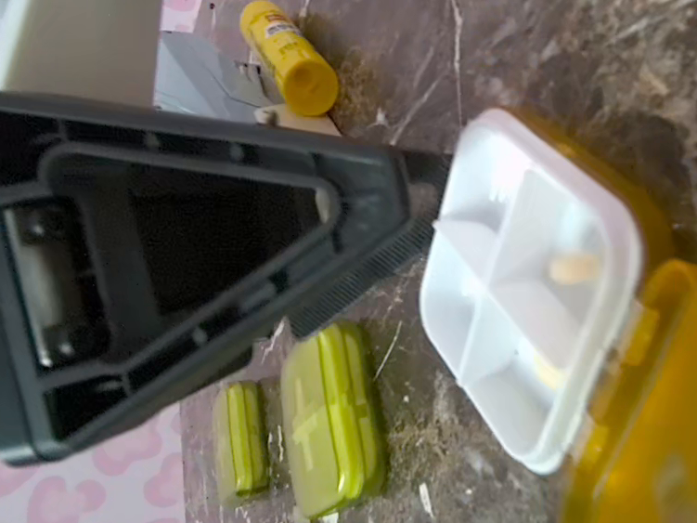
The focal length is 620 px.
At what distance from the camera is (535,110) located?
0.526 ft

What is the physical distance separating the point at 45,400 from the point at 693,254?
128 millimetres

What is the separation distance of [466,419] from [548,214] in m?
0.087

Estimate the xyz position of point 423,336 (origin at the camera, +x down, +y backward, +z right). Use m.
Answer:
(0.025, -0.225, 0.029)

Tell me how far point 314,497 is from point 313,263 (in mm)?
175

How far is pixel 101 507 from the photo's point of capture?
845mm

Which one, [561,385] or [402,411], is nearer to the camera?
[561,385]

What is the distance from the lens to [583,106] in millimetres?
143

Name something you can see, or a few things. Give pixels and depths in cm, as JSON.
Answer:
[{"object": "small pill", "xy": [575, 266], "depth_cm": 12.8}]

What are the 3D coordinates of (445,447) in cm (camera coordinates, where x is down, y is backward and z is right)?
(5.9, -21.3, 3.4)

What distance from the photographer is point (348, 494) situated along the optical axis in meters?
0.253

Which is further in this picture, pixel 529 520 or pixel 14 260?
pixel 529 520

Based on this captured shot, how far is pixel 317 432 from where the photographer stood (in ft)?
0.882

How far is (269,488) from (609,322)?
355mm

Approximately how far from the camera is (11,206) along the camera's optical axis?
0.446ft

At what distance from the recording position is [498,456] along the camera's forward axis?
181 millimetres

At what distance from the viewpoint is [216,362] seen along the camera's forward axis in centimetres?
13.4

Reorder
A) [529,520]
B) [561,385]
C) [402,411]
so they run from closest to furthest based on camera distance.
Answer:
[561,385] < [529,520] < [402,411]
